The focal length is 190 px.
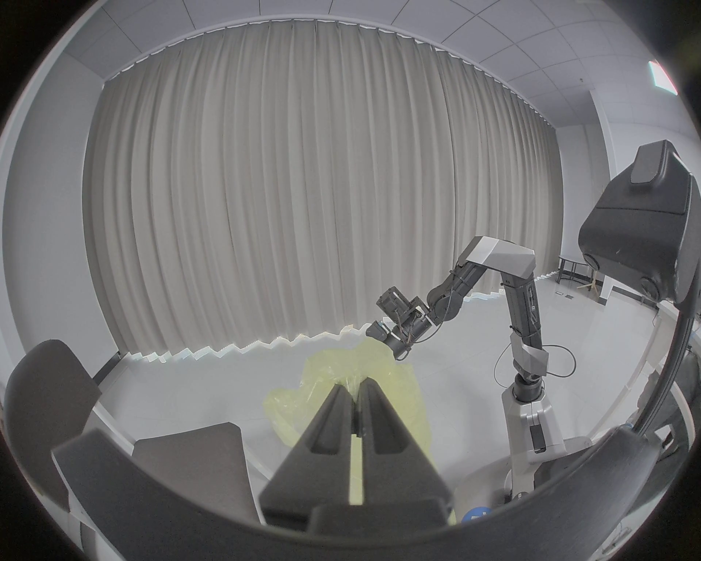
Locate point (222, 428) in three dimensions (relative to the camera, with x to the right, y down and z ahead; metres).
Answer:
(-0.341, 0.388, 0.358)

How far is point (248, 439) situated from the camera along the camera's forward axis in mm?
676

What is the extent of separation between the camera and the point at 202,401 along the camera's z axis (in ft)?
2.78

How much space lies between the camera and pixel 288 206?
4.008ft

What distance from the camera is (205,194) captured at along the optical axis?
39.71 inches

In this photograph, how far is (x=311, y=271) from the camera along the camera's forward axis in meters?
1.39

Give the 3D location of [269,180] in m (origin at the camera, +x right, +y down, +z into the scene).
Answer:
(-0.553, -0.685, 1.126)

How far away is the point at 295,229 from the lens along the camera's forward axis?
126.0cm

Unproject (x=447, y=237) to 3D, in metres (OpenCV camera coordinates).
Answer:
(0.869, -0.403, 1.581)

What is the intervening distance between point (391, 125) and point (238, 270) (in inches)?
62.63

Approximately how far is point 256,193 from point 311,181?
38.9 centimetres

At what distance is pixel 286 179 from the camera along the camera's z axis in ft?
3.80

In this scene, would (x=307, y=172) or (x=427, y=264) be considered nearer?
(x=307, y=172)

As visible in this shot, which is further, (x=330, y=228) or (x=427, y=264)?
(x=427, y=264)

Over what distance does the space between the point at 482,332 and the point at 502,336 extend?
0.572ft

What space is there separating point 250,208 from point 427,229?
55.08 inches

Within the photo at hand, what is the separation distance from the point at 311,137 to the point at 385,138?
1.790 ft

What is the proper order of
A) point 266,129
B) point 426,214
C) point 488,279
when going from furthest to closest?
point 488,279 > point 426,214 > point 266,129

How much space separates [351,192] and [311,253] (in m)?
0.52

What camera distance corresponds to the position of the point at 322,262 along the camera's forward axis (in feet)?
4.56

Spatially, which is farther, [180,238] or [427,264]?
[427,264]

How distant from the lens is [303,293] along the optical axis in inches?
54.90

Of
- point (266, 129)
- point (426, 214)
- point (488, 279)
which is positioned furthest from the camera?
point (488, 279)
